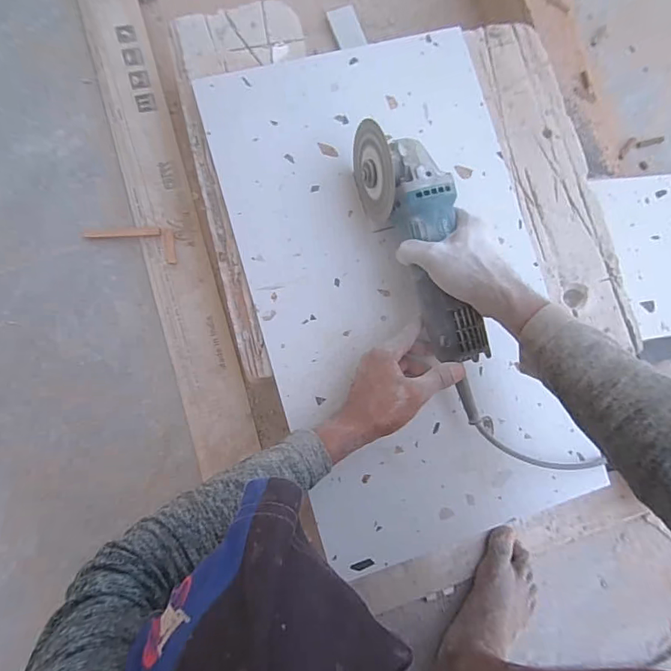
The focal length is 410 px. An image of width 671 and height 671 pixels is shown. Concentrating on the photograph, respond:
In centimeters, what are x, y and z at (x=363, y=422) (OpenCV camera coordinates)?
(2.5, 8.1, 39.4)

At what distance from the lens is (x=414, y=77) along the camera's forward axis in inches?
20.33

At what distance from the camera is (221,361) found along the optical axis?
0.556 metres

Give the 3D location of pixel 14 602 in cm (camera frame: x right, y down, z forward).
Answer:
(-40.4, 33.4, 50.1)

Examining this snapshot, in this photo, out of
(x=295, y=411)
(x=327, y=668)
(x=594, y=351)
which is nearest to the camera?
(x=327, y=668)

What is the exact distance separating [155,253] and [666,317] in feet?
2.450

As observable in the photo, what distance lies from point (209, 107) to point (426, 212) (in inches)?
11.06

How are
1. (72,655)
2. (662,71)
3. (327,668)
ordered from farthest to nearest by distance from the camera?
1. (662,71)
2. (72,655)
3. (327,668)

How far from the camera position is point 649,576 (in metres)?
0.636

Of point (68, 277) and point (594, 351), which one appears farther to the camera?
point (68, 277)

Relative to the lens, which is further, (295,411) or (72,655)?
(295,411)

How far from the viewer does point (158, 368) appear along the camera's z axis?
54.4 centimetres

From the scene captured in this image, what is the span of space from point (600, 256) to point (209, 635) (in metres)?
0.589

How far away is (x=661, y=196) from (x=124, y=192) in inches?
31.45

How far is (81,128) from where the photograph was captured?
552mm

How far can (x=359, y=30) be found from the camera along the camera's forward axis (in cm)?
61.9

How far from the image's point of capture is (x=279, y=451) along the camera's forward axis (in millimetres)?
388

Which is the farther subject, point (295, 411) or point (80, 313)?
point (80, 313)

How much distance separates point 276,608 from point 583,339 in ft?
1.000

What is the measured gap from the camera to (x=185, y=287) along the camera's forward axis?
55.2 centimetres

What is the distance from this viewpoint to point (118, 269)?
55.2 centimetres

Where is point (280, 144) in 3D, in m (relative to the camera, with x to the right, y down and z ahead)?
(-0.067, -0.226, 0.482)

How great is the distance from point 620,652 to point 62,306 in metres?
0.921
